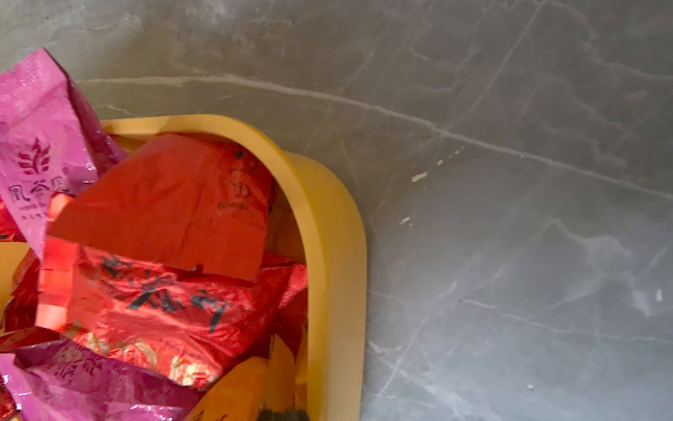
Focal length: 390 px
Relative to the camera, pixel x=594, y=103 sits at a depth of fourteen centimetres.
Pixel x=309, y=91 and pixel x=390, y=162 are five centimetres apart.
Going straight from pixel x=594, y=103 to pixel x=613, y=128 covers one centimetre.
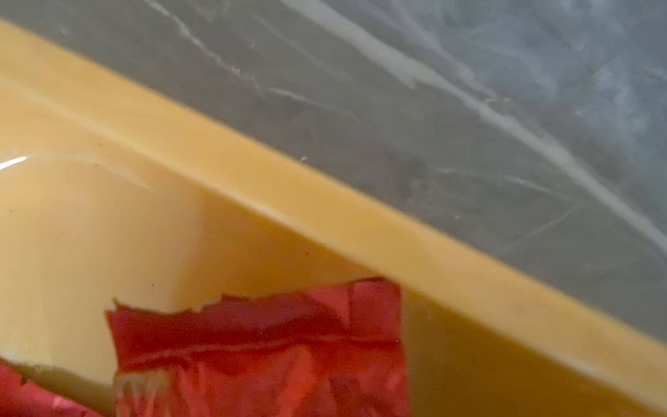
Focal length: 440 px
Relative to the camera, the crinkly red tea bag seen at x=263, y=387 sits at a depth of seven centimetres.
The crinkly red tea bag seen at x=263, y=387 and pixel x=56, y=255 are six centimetres apart.
Going straight from pixel x=95, y=270 to pixel x=601, y=298 covers twelve centimetres.
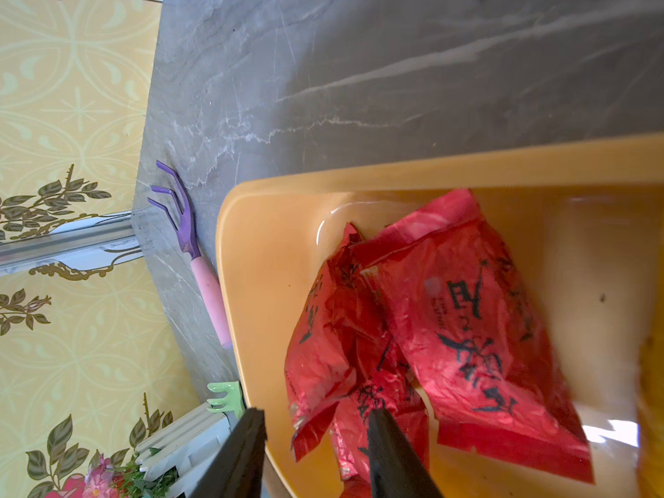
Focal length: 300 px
Relative to the camera, the orange-yellow storage box seen at x=267, y=263 sits at a depth of seventeen centimetres.
The orange-yellow storage box seen at x=267, y=263 and pixel x=629, y=343 are fifteen centimetres apart.
Going straight from pixel x=234, y=459 to pixel x=366, y=284 covers eight centimetres.
